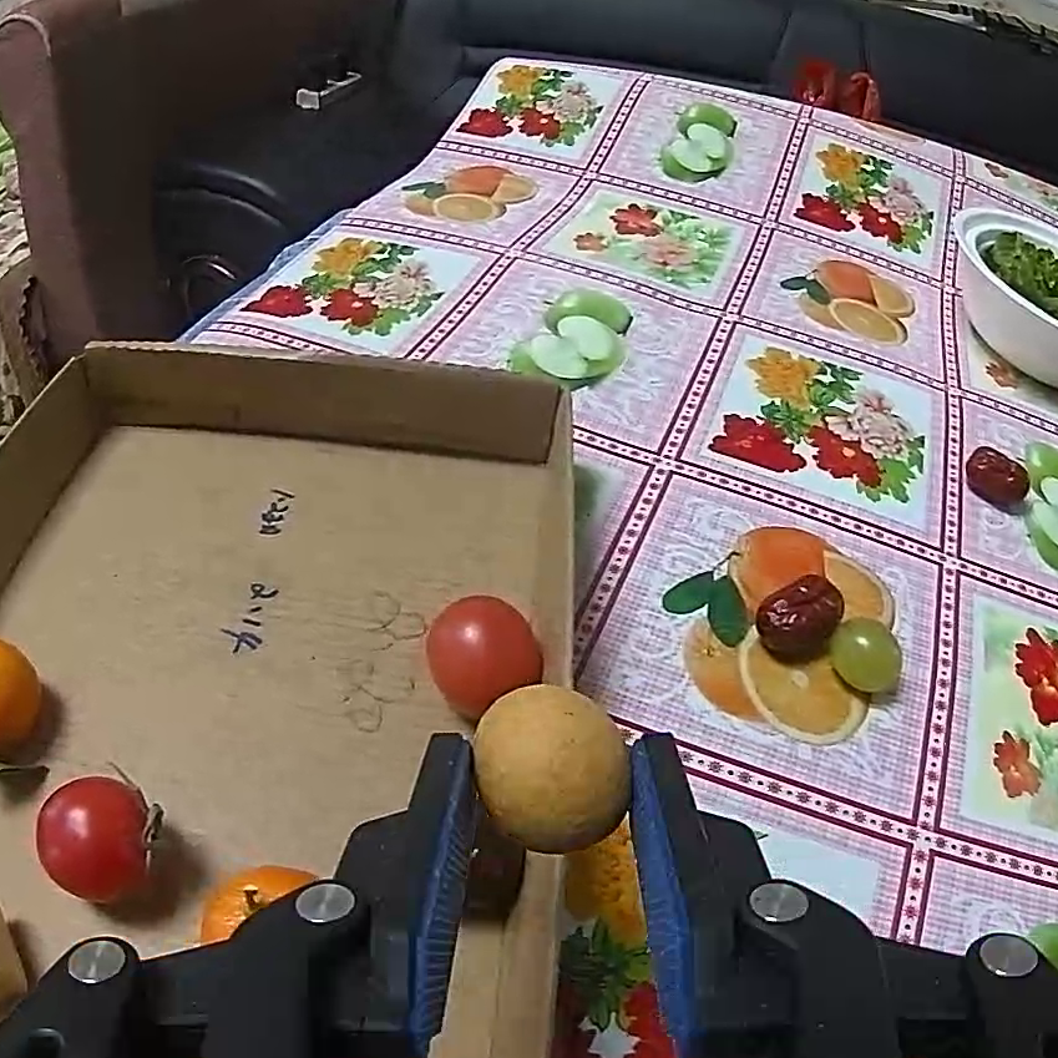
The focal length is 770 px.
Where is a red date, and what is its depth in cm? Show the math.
Position in the image: (796, 605)
Endpoints: (783, 585), (820, 656)
Span in pixels = √((820 - 783)² + (656 - 585)²) = 80 px
Actual span ≈ 2.6 cm
Depth = focal length · actual span / span in pixels = 770 · 2.6 / 80 = 25.0 cm
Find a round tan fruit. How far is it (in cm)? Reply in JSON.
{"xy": [553, 767], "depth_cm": 11.2}
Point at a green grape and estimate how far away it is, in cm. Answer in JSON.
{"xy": [869, 652], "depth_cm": 22.9}
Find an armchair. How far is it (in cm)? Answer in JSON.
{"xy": [152, 116], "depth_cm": 104.3}
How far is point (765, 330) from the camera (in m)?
0.371
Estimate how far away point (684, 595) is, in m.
0.261
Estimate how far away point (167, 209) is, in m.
1.175
